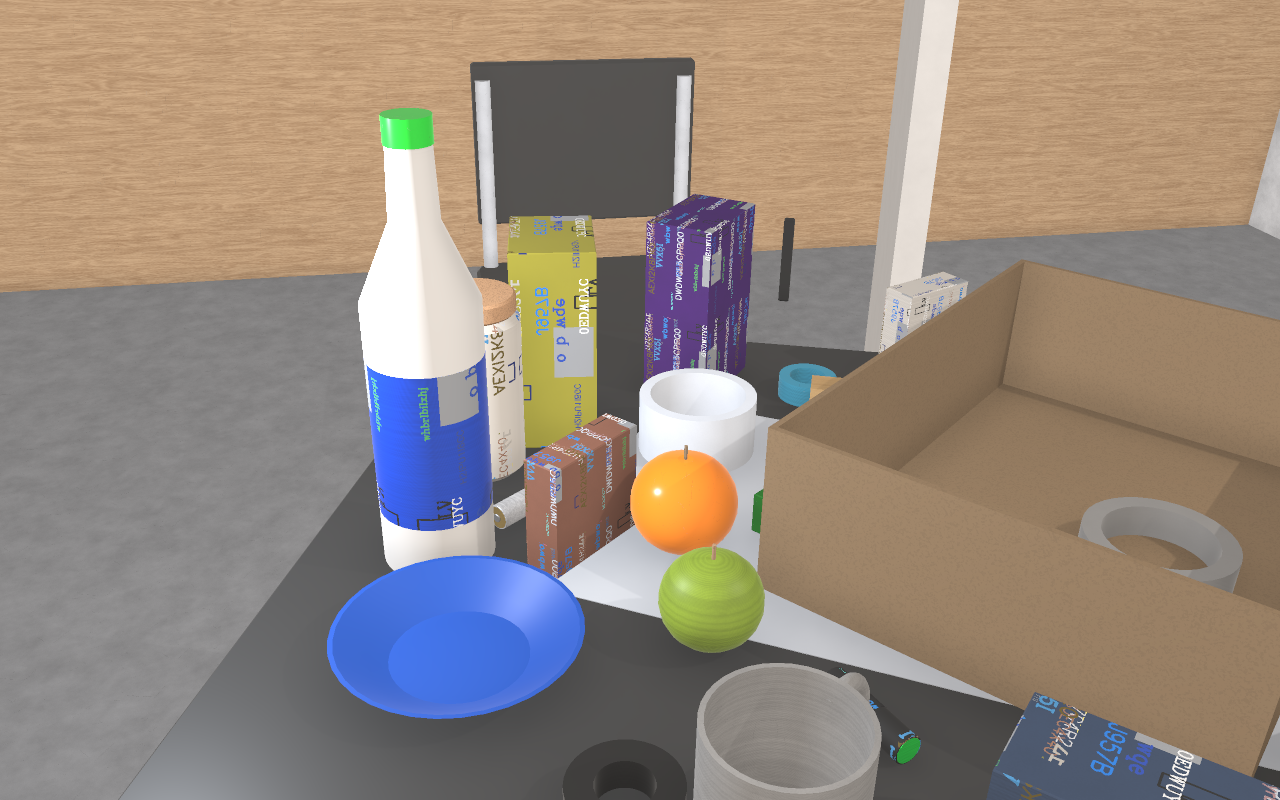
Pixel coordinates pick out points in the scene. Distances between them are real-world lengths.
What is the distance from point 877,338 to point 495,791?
174.6 cm

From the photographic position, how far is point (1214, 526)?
2.536 feet

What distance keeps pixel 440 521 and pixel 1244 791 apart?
469 millimetres

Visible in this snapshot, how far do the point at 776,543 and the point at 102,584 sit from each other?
171.1 cm

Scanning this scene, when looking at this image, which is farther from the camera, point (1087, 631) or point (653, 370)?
point (653, 370)

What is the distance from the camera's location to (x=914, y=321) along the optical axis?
0.997 metres

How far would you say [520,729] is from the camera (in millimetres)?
629

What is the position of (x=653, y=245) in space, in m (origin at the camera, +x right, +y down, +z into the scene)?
(0.011, -0.129, 0.937)

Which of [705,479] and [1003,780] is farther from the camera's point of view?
[705,479]

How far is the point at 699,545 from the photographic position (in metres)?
0.754

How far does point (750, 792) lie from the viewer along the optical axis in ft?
1.580

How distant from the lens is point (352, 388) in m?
2.760

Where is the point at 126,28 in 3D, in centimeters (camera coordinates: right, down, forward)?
(-138.3, -100.0, 303.1)

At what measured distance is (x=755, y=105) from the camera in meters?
3.468

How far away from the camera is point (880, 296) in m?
2.237

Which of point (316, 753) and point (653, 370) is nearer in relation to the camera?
point (316, 753)

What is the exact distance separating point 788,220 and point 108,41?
191.7cm
